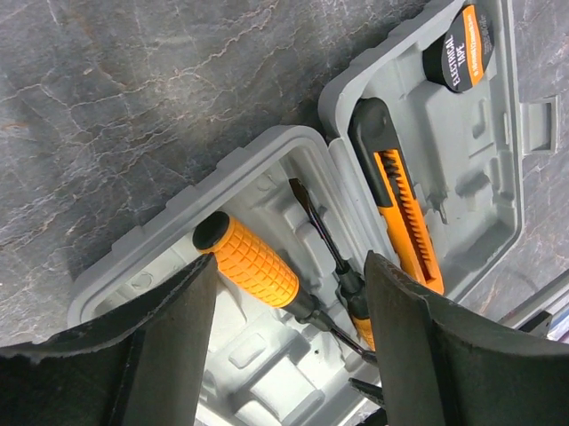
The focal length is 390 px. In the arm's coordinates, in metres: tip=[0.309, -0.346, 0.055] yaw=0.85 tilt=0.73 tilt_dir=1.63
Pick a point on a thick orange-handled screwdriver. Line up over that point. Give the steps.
Thick orange-handled screwdriver: pixel (255, 262)
Spot straight below the gripper: (262, 240)
Error right in the picture ≈ -0.006 m
Error up in the picture ≈ -0.007 m
Picture right, in the arm's axes = (cos(yaw), sin(yaw)) = (cos(0.85), sin(0.85)) = (0.660, 0.751)
Picture up, in the arm's axes = (-sin(yaw), cos(yaw)) = (-0.751, 0.660)
Move = error right × picture right + error up × picture up = -0.006 × (0.660, 0.751) + (-0.007) × (-0.751, 0.660) = (0.001, -0.009) m
Goal = tip + move = (0.309, -0.346) + (0.001, -0.009) = (0.310, -0.355) m
Distance to move = √(0.001² + (-0.009)²) = 0.009 m
Lined up already (within 0.02 m)? 0.009 < 0.02, so yes
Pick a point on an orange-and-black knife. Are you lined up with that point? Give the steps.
Orange-and-black knife: pixel (402, 204)
Spot straight below the gripper: (262, 240)
Error right in the picture ≈ 0.088 m
Error up in the picture ≈ -0.002 m
Picture right, in the arm's axes = (cos(yaw), sin(yaw)) = (cos(0.85), sin(0.85)) = (0.660, 0.751)
Picture up, in the arm's axes = (-sin(yaw), cos(yaw)) = (-0.751, 0.660)
Move = error right × picture right + error up × picture up = 0.088 × (0.660, 0.751) + (-0.002) × (-0.751, 0.660) = (0.060, 0.065) m
Goal = tip + move = (0.309, -0.346) + (0.060, 0.065) = (0.369, -0.281) m
Distance to move = √(0.060² + 0.065²) = 0.088 m
Lined up (within 0.02 m)? 0.088 ≥ 0.02, so no
